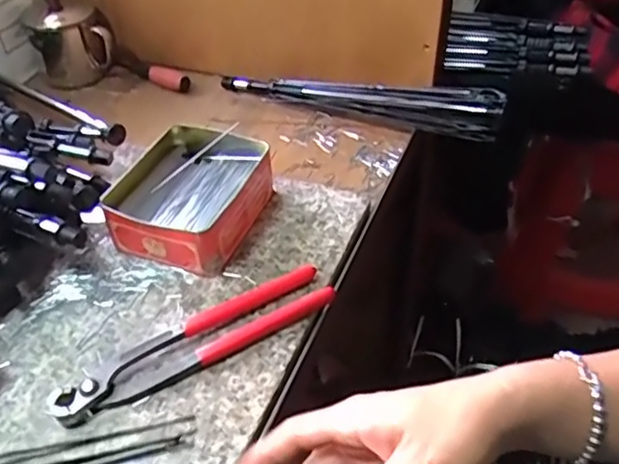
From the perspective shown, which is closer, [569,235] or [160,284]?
[160,284]

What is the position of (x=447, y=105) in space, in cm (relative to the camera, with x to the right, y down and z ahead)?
(13.4, -12.3, 59.6)

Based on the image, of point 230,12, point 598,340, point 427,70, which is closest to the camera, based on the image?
point 427,70

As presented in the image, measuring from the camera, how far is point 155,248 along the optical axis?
1.539 feet

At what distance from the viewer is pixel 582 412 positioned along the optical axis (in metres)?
0.33

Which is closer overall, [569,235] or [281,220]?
[281,220]

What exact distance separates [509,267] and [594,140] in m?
0.51

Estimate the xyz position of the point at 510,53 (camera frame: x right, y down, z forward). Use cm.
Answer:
(21.6, -19.2, 65.4)

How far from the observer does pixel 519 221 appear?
1.47 metres

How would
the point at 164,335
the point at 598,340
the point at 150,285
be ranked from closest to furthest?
the point at 164,335, the point at 150,285, the point at 598,340

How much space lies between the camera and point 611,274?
154.8 cm

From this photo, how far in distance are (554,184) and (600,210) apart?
175mm

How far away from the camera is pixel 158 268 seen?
477mm

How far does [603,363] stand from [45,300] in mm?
380

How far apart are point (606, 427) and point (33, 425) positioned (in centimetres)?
34.4

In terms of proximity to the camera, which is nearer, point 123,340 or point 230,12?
point 123,340

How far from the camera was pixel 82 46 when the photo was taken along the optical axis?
0.71 metres

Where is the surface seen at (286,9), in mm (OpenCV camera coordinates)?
(-25, -239, 655)

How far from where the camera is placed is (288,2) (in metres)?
0.65

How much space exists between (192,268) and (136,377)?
3.84 inches

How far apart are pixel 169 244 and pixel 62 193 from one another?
8.4 centimetres

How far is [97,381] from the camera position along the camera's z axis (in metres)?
0.39

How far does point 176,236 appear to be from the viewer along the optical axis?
1.456 feet
